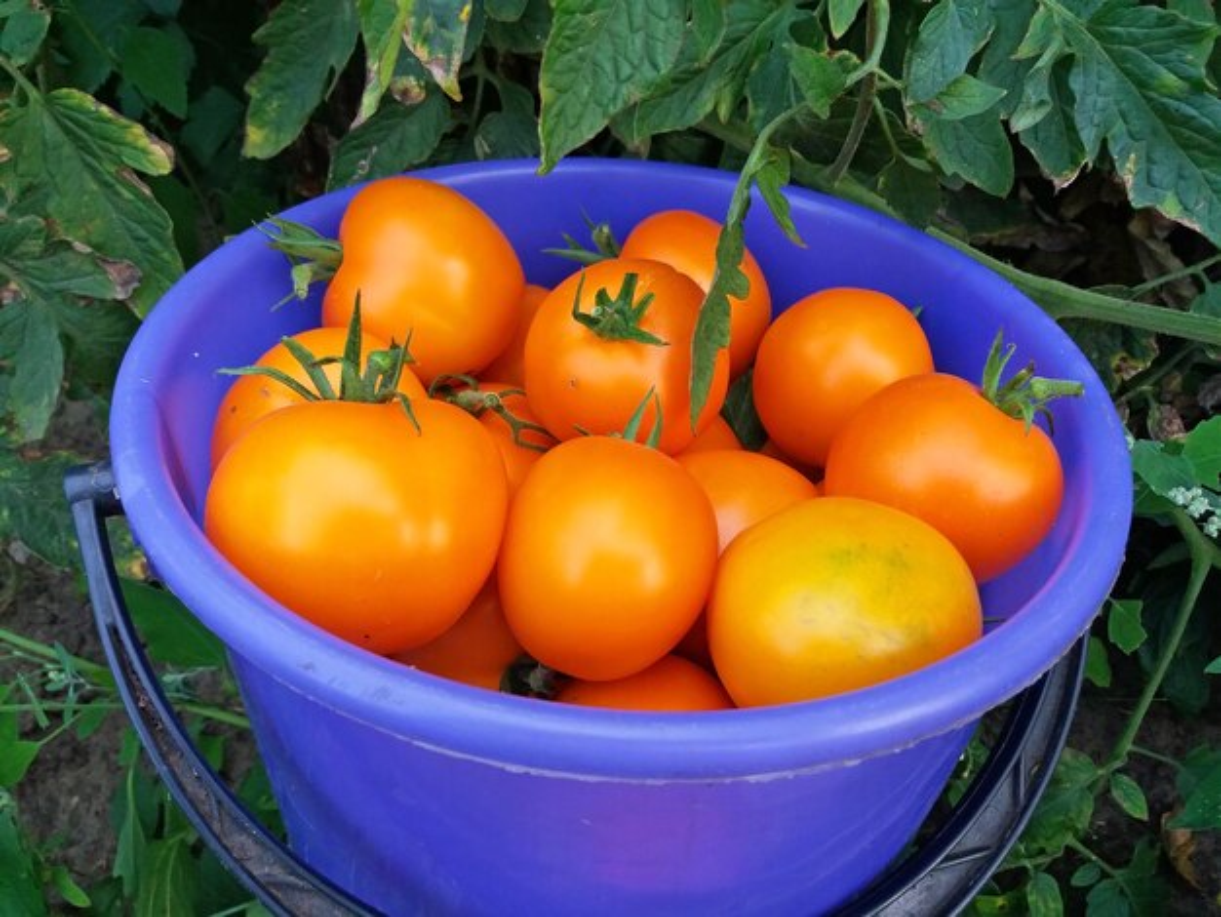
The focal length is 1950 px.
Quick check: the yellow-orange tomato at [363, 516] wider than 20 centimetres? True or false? False
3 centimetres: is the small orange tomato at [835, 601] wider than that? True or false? True
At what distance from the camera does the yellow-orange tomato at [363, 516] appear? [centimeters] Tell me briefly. Approximately 50.6 centimetres.
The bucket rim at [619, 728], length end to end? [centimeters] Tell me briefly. Roughly 23.2 centimetres.
